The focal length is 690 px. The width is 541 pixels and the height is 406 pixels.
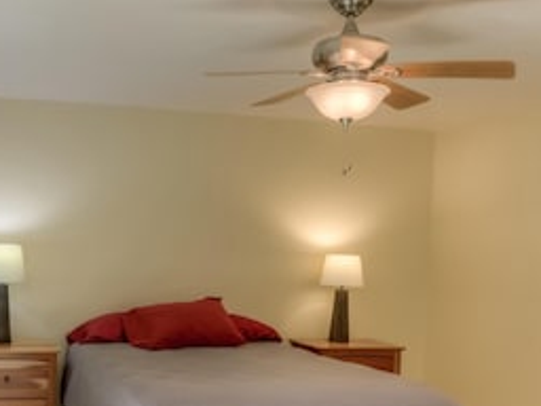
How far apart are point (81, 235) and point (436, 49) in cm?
245

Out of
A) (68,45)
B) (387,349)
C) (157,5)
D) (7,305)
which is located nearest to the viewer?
(157,5)

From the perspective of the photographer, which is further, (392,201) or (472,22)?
(392,201)

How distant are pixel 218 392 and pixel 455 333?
2805mm

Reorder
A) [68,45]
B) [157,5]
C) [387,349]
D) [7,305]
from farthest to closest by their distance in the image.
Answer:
[387,349]
[7,305]
[68,45]
[157,5]

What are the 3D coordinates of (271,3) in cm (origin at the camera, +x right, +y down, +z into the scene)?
(-1, -77, 278)

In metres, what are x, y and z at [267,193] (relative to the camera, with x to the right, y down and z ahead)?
(-0.05, -0.06, 5.13)

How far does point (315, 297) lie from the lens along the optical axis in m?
5.25

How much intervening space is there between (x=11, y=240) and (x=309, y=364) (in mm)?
2068

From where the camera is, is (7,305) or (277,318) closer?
(7,305)

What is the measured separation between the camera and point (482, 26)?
317 centimetres

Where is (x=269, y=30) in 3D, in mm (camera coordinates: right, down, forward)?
(-24, -742, 3115)

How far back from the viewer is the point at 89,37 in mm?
3146

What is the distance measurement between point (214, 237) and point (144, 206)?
56cm

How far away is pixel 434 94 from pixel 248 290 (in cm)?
179

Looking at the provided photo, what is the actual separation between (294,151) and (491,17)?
91.1 inches

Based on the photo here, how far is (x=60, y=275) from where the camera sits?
4.44 metres

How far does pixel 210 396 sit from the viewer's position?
2.94 metres

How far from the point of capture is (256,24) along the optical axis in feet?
9.93

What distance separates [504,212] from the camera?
4987 mm

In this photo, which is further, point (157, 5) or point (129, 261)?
point (129, 261)

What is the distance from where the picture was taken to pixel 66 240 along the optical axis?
4.48 meters

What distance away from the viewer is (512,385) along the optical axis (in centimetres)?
479
